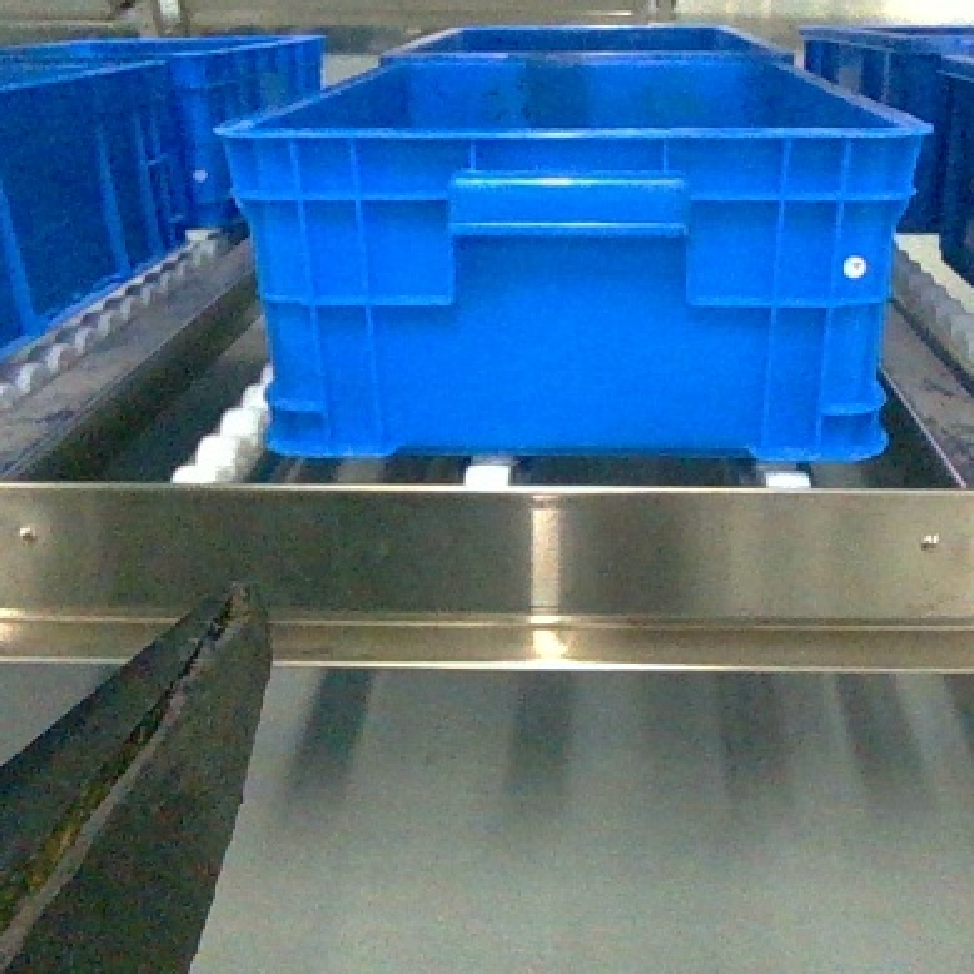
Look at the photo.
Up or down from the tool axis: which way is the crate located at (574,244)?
down
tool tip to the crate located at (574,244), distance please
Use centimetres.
37.4
